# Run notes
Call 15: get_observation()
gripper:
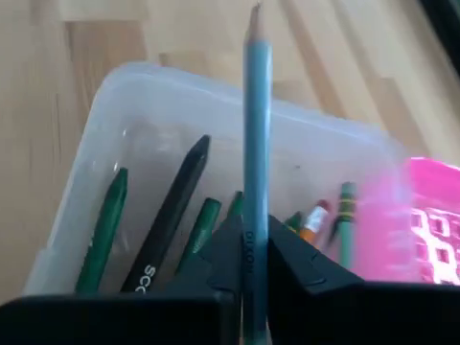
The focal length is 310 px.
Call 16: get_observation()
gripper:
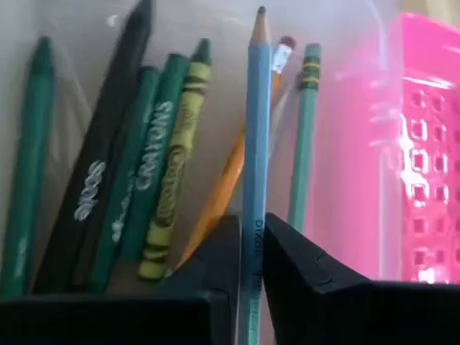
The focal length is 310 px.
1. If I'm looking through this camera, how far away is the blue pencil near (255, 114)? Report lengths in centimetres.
8.6
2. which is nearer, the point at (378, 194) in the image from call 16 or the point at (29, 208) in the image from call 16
point at (29, 208) in the image from call 16
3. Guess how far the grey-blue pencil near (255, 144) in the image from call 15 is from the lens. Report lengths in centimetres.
7.3
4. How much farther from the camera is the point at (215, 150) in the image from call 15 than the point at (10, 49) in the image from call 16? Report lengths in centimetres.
5.5
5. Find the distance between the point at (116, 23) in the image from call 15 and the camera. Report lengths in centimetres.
15.8
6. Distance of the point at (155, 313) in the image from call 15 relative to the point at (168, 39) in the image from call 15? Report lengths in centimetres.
15.9
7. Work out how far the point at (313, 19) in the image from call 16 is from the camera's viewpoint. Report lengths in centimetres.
15.1
